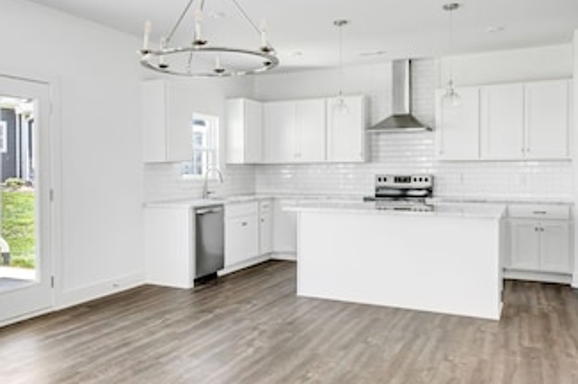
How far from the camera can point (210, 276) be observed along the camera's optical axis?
6767 millimetres

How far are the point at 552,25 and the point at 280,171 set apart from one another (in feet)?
13.9

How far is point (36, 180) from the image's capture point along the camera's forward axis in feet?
16.0

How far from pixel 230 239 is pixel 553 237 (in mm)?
3797

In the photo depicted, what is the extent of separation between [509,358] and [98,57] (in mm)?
4536

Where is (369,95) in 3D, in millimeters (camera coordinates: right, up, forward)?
(1135, 1408, 8143)

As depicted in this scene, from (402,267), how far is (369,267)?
1.09 feet

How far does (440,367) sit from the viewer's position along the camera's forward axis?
388 cm

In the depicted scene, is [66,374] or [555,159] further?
[555,159]

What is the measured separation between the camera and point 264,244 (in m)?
8.12

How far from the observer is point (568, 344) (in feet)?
14.5

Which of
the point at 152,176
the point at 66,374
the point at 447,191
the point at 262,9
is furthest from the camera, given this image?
the point at 447,191

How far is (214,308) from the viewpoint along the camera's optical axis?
5362mm

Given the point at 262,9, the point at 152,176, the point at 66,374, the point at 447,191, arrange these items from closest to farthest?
the point at 66,374, the point at 262,9, the point at 152,176, the point at 447,191

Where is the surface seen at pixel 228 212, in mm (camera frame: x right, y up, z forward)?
(-780, -252, 7077)

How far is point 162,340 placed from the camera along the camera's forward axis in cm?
434

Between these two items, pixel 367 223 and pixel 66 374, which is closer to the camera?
pixel 66 374

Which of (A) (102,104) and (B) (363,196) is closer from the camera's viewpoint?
(A) (102,104)

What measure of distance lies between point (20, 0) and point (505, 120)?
5542mm

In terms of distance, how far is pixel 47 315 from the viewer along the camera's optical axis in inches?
196

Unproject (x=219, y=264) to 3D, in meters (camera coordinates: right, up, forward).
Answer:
(-0.86, -0.87, 6.83)

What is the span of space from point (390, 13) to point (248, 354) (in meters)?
3.43

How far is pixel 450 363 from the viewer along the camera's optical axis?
3.95 meters
